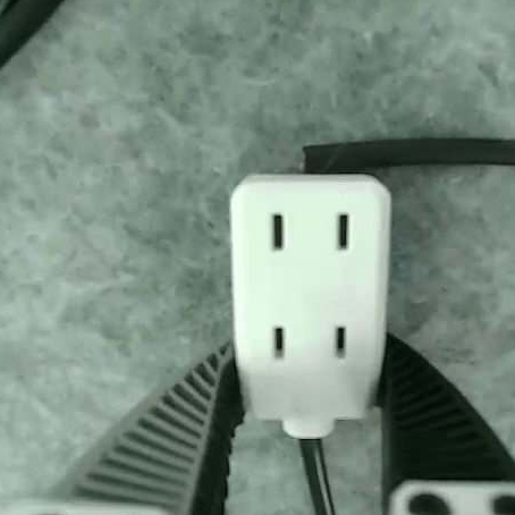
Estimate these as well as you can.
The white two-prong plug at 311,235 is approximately 30 mm in width.
